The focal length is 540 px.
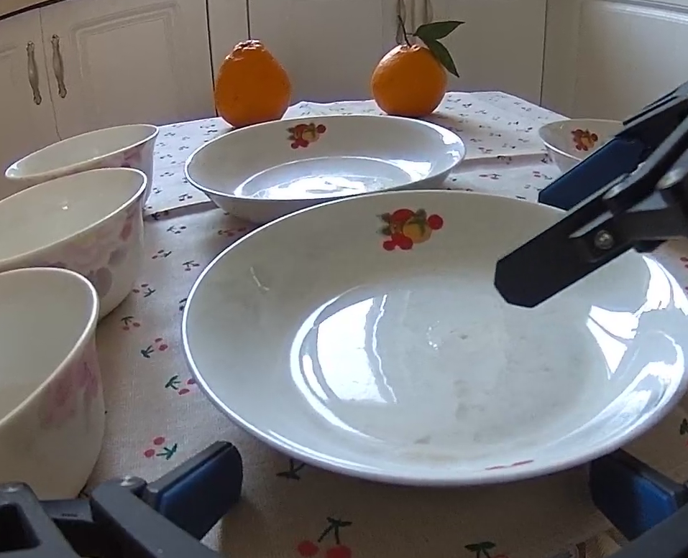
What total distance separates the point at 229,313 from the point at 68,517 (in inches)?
4.43

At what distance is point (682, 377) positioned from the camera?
0.122m

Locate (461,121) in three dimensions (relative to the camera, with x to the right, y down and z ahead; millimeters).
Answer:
(118, -167, 534)

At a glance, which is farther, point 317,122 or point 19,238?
point 317,122

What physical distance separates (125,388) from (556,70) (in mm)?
1336

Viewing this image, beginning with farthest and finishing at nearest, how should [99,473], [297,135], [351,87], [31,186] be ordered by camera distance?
[351,87] > [297,135] > [31,186] > [99,473]

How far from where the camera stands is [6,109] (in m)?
0.971

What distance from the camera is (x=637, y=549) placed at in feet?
0.203

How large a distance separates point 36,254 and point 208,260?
0.109m

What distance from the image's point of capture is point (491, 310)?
213mm

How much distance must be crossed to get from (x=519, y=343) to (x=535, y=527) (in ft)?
0.255

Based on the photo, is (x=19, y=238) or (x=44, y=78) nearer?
(x=19, y=238)

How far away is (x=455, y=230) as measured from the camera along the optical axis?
252 millimetres

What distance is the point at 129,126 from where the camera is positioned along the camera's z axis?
361 mm

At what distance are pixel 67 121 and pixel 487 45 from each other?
3.266 feet

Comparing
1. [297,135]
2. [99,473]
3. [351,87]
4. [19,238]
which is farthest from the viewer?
[351,87]

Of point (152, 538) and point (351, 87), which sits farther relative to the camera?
point (351, 87)

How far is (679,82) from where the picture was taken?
0.843 m

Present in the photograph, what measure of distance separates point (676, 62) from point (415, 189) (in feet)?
2.950

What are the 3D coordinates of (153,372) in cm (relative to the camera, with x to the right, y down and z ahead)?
(-7.7, 3.6, 20.3)

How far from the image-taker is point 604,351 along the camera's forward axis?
0.174 meters

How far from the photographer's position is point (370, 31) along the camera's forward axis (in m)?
1.134

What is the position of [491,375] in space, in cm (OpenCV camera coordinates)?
(5.0, 3.3, 17.7)
